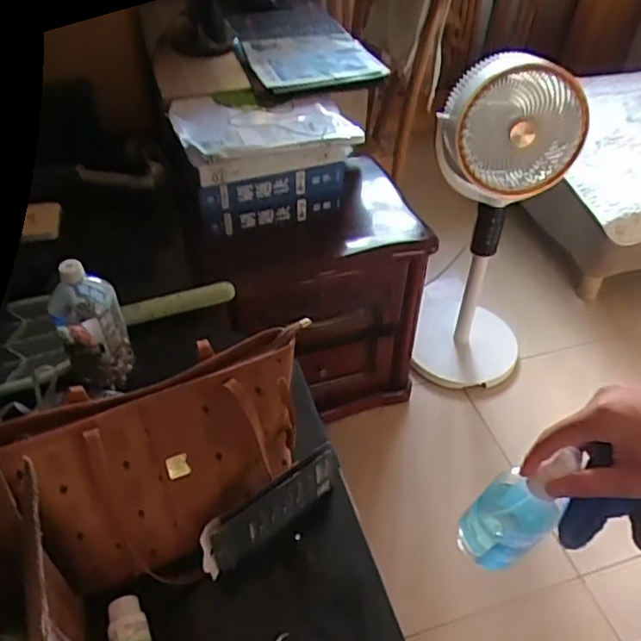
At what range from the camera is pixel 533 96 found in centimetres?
109.3

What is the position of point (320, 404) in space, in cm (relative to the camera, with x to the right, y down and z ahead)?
(-0.1, 20.5, 146.5)

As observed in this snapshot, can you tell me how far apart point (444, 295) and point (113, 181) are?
3.083 feet

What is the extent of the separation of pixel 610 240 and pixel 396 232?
2.478 ft

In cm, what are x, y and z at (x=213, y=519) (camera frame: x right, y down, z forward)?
(-12.1, 22.4, 67.7)

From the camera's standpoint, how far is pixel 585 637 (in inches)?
43.58

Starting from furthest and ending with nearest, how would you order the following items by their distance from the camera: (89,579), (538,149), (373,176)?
(373,176)
(538,149)
(89,579)

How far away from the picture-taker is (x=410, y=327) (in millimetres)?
1386

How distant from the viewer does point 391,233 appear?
1226mm

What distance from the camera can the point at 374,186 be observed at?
4.461 feet

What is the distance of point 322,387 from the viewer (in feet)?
4.64

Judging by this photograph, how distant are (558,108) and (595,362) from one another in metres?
0.80

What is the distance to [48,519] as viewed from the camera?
0.62 metres

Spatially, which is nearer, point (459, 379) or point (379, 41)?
point (379, 41)

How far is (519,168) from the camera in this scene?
48.15 inches

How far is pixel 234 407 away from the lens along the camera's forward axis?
679 millimetres

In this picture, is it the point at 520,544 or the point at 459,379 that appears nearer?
the point at 520,544

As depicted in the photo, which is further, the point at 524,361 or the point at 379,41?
the point at 524,361

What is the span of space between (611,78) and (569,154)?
1.11 m

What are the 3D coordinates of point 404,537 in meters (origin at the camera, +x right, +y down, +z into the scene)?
(0.215, 0.554, 1.536)

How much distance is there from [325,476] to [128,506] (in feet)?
0.78

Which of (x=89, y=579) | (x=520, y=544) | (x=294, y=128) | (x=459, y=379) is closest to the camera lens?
(x=520, y=544)

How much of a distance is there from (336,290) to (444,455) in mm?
598
